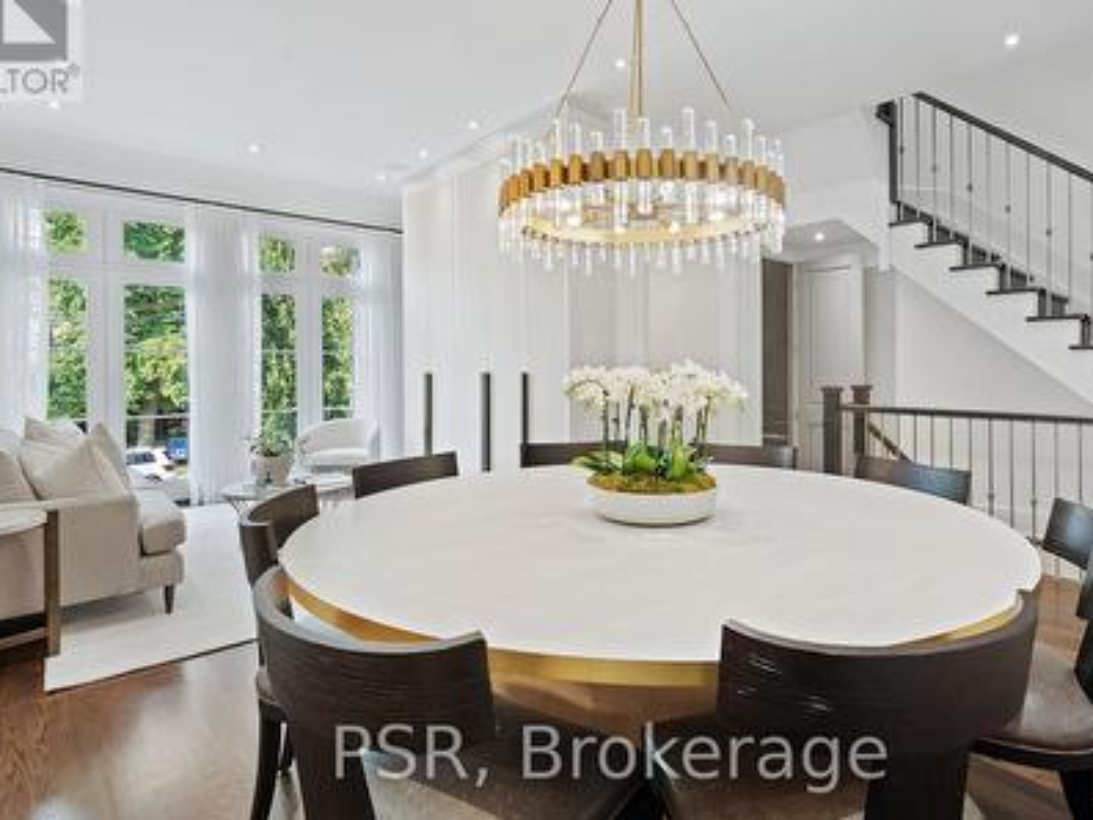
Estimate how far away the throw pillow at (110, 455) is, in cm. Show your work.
Opposite edges: (89, 428), (132, 487)
Physical size ≈ 37.9 cm
Size in pixels = √((132 - 89)² + (487 - 428)²) = 73 px
Focal length ≈ 660 px
Distance from the camera = focal length × physical size / size in pixels = 660 × 37.9 / 73 = 342.7 cm
